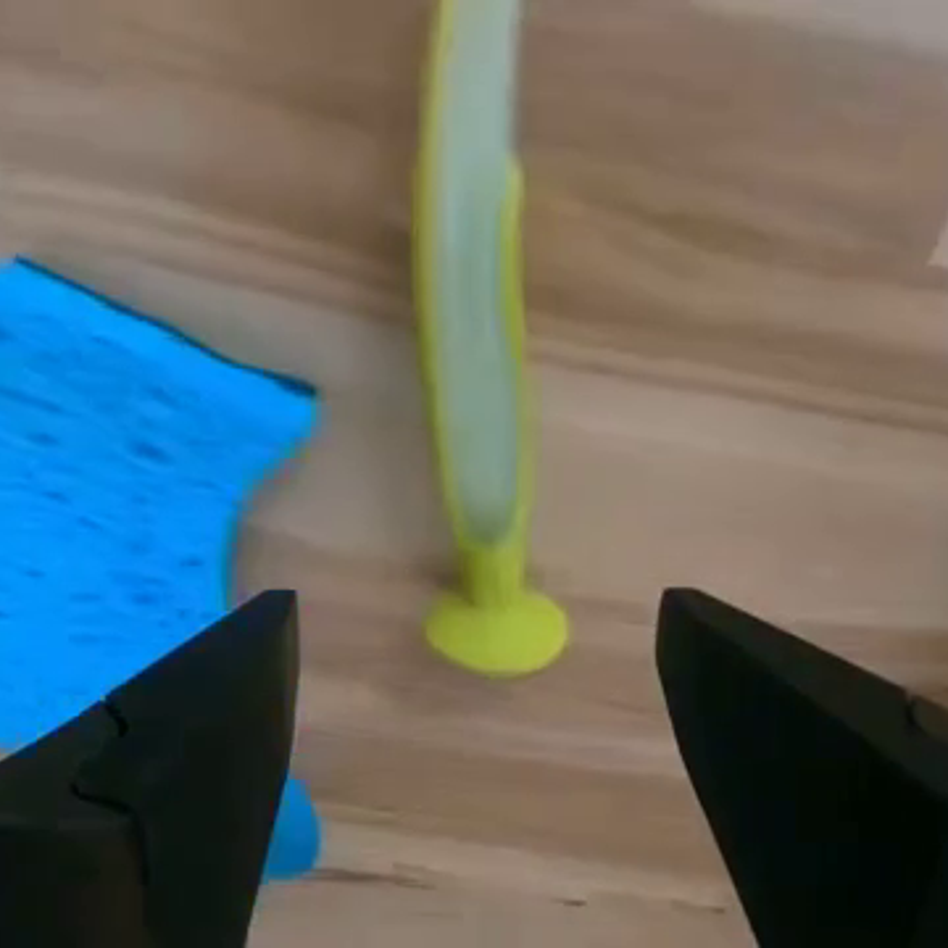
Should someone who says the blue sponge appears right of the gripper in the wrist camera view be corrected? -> yes
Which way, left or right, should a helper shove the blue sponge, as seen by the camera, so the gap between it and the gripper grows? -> left
